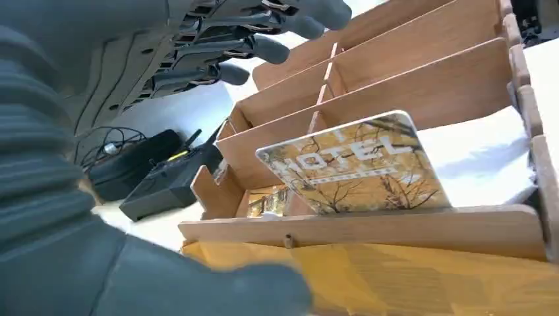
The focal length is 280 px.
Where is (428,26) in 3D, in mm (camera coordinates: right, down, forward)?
(85, -79, 166)

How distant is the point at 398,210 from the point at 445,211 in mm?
15

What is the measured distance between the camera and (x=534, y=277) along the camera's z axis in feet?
0.27

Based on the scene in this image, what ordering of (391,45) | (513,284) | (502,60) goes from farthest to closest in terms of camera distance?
(391,45), (502,60), (513,284)

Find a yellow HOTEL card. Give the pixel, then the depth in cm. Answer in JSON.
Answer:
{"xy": [359, 168], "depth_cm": 9.1}

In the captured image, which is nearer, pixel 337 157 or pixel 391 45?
pixel 337 157

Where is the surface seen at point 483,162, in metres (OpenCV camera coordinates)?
(0.081, 0.001, 0.114)

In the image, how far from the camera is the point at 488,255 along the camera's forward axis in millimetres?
88

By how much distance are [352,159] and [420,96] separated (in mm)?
82

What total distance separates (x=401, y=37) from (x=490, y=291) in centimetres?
14.6

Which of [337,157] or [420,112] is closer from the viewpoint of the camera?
[337,157]

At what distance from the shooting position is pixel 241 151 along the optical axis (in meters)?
0.22

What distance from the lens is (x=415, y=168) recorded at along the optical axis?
82 mm

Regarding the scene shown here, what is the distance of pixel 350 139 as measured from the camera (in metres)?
0.08

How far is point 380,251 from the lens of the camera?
109mm

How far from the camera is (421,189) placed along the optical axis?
0.09 metres

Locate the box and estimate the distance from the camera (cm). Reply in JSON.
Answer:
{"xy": [369, 227], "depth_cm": 10.6}

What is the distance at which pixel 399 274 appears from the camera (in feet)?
0.36

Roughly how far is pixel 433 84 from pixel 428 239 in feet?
0.27
